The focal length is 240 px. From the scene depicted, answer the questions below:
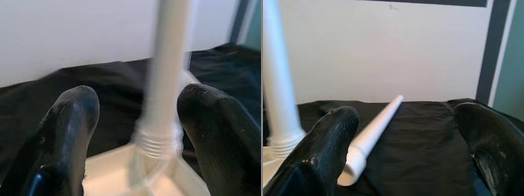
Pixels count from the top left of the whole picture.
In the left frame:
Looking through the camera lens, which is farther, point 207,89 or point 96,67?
point 96,67

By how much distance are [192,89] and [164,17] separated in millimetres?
122

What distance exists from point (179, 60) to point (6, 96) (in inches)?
11.92

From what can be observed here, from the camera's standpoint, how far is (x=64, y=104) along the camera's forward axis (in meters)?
0.075

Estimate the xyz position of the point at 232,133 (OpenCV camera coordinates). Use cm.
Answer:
(2.8, 1.0, 6.6)

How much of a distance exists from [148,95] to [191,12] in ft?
0.298

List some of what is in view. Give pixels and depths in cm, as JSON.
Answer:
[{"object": "upright leg", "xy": [167, 63], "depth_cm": 21.3}]

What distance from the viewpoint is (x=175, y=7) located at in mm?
192

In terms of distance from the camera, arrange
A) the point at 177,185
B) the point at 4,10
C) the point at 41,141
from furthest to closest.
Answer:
the point at 4,10 → the point at 177,185 → the point at 41,141

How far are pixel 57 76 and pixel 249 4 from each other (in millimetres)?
667

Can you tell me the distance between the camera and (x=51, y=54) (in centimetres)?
46.6

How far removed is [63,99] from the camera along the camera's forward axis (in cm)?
7.9

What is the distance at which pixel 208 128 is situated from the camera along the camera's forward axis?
77 millimetres

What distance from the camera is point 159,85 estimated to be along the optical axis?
22.5 centimetres

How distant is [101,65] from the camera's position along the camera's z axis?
18.84 inches

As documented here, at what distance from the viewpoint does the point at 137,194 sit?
0.673ft

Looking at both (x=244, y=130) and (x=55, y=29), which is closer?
(x=244, y=130)

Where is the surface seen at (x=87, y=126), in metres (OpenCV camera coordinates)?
(-0.015, 0.010, 0.084)
